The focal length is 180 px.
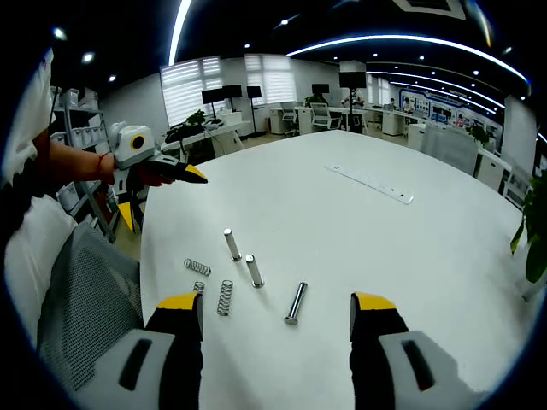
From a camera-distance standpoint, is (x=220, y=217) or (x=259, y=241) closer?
(x=259, y=241)

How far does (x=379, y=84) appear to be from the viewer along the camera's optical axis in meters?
5.042

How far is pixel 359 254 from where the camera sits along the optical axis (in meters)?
0.265

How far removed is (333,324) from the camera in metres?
0.180

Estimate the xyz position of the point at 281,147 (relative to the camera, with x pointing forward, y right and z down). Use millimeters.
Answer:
(818, 21, -305)

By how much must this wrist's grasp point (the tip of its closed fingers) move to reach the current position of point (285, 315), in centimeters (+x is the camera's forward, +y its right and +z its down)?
(7.4, 0.6, 6.9)

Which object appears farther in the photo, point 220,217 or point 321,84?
point 321,84

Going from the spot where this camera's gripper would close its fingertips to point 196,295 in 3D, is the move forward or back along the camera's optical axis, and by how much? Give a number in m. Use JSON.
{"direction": "back", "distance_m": 0.033}

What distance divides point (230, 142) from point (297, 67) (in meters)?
3.970

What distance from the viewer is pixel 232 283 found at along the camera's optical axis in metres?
0.240

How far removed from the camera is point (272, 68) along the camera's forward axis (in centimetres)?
405.9

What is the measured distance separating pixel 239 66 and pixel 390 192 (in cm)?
522.2

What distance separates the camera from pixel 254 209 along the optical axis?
403mm

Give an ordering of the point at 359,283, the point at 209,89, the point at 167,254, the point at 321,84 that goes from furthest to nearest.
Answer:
the point at 321,84, the point at 209,89, the point at 167,254, the point at 359,283

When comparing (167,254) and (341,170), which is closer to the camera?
(167,254)

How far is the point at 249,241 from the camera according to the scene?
320 mm

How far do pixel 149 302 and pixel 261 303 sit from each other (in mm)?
193

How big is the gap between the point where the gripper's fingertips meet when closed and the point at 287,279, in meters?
0.125

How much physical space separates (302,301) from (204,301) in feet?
0.452

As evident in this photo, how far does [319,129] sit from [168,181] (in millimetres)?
3866

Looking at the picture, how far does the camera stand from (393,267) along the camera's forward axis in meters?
0.229

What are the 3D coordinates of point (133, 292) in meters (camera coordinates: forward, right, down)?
(0.237, -0.275, 0.156)

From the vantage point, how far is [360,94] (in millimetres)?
3606

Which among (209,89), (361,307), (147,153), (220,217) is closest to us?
(361,307)

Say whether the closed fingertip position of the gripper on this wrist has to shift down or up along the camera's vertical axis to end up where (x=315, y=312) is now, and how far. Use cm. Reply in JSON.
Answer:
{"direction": "down", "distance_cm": 6.5}

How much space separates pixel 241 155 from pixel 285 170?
304 mm

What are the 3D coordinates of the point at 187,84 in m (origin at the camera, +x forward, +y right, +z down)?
(3.234, -2.229, -3.173)
